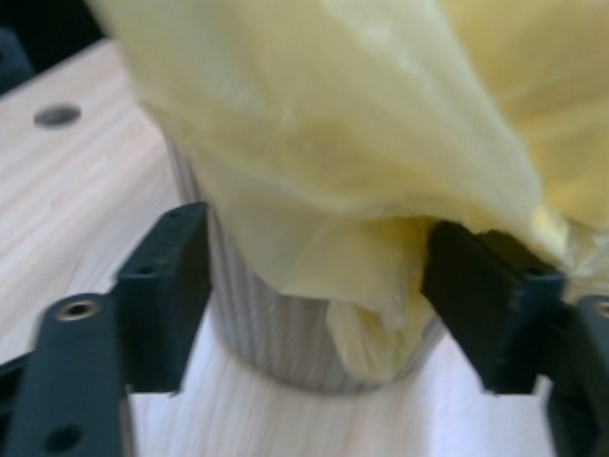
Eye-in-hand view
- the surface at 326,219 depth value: 9 centimetres
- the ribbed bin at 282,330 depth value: 21 centimetres
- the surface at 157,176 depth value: 38 centimetres
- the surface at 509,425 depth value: 24 centimetres
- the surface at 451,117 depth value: 7 centimetres
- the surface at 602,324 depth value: 7 centimetres
